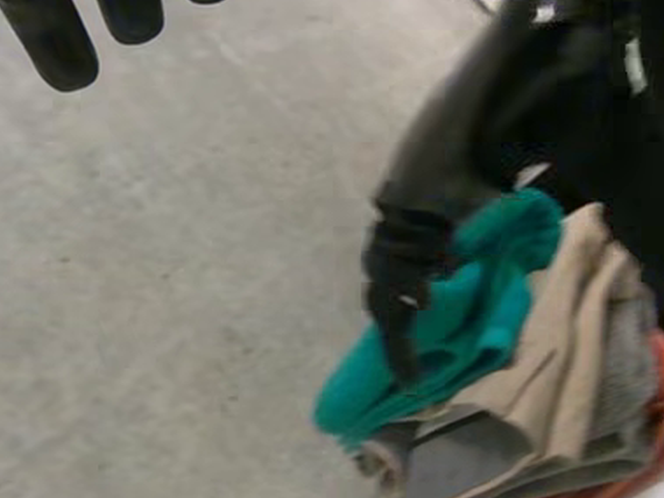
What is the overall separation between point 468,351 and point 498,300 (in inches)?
1.83

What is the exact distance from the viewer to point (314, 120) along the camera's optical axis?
1.358m

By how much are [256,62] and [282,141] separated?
206 mm

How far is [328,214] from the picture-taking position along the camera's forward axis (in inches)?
47.37

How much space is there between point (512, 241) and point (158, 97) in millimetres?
771

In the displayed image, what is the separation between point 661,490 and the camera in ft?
1.399

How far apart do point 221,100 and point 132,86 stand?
0.577 ft

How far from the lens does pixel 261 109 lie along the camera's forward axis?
4.137ft

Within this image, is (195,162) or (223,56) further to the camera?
(223,56)

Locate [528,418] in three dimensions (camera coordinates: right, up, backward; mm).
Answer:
(112, -96, -393)

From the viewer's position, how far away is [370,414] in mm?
499

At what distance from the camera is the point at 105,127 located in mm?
981

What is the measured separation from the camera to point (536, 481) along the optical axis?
0.449 m

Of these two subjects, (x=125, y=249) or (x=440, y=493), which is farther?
(x=125, y=249)

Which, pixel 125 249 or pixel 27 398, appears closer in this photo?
pixel 27 398

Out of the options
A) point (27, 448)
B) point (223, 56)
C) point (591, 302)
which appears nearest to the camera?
point (591, 302)

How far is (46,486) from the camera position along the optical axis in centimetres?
65.8

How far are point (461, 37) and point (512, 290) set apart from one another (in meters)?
1.910

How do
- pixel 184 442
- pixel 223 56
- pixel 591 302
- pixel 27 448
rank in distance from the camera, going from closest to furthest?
pixel 591 302 → pixel 27 448 → pixel 184 442 → pixel 223 56

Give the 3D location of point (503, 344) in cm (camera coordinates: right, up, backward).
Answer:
(10.3, -5.7, -41.3)

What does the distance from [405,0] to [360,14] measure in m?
0.347

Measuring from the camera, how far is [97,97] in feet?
3.300

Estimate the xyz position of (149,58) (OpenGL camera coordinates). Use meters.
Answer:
(-0.303, 0.317, -1.137)
